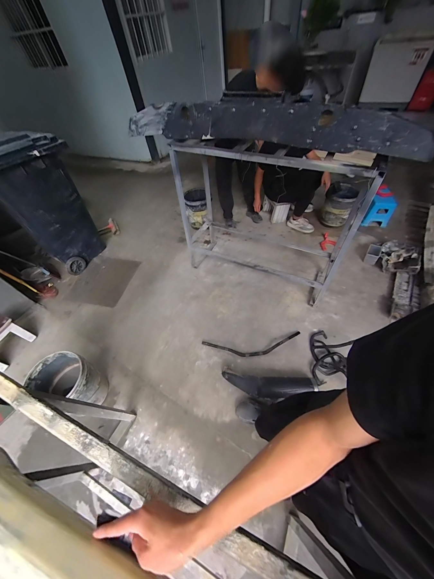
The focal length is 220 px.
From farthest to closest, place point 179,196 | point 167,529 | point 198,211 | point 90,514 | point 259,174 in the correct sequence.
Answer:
point 198,211, point 259,174, point 179,196, point 90,514, point 167,529

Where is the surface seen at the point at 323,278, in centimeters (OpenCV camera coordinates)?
(87.2, -9.1, 178.4)

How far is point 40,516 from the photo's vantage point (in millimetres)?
339

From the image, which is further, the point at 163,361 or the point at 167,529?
the point at 163,361

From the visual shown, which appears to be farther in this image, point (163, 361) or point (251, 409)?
point (163, 361)

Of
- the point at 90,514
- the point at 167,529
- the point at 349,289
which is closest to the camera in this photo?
the point at 167,529

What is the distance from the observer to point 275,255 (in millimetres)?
1993

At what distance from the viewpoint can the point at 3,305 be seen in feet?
5.21

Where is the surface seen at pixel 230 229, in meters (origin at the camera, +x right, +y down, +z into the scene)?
(0.119, -0.546, 1.985)

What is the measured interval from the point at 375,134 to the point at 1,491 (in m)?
1.52

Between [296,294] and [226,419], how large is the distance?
3.506 ft

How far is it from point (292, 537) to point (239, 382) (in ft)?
2.23

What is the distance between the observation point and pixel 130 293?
1.79m

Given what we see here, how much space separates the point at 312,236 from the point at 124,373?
200.4cm

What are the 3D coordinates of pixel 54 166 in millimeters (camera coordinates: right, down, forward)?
(-1212, -919, 1627)

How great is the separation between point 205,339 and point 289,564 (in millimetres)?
1251

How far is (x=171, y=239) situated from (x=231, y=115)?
4.429 feet

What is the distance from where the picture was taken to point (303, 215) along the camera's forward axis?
2.17 meters

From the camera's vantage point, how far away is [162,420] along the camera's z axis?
1303 mm

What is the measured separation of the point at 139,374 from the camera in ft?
4.80

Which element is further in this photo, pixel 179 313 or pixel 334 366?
pixel 179 313

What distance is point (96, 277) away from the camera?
1986 mm

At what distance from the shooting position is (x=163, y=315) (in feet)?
5.59
